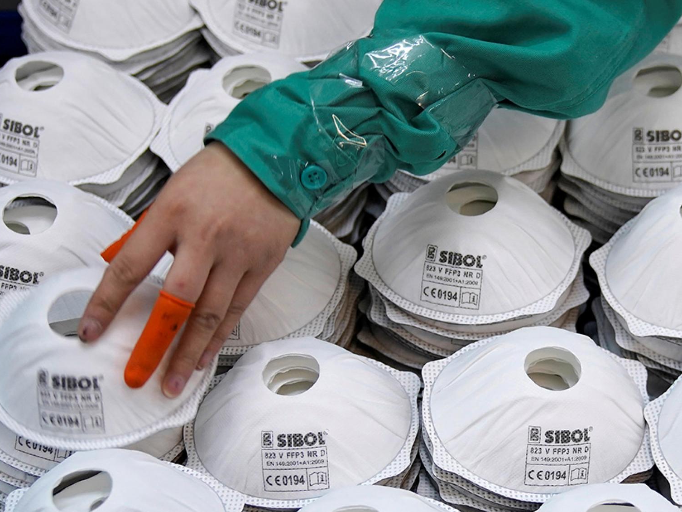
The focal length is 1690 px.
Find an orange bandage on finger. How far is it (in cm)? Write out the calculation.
Pixel: (156, 338)
Endpoints: (129, 386), (179, 298)
Size in pixels = √((179 - 129)² + (386 - 298)²) = 101 px
Real size ≈ 5.4 cm
Distance = focal length · real size / size in pixels = 1690 · 5.4 / 101 = 90.4 cm
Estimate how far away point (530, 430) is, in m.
0.935
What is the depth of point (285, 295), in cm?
100.9
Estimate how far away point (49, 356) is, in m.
0.912
